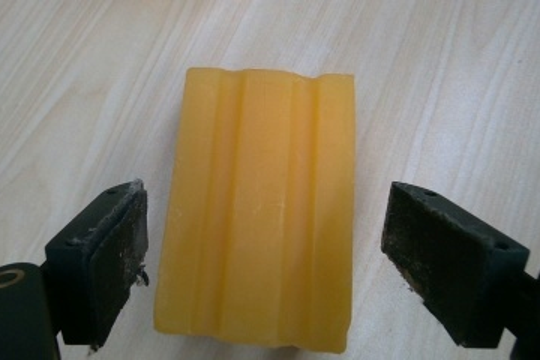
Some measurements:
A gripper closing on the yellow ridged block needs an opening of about 6.8 cm.
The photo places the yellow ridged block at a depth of 12.2 cm.
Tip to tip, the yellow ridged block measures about 10.4 cm.
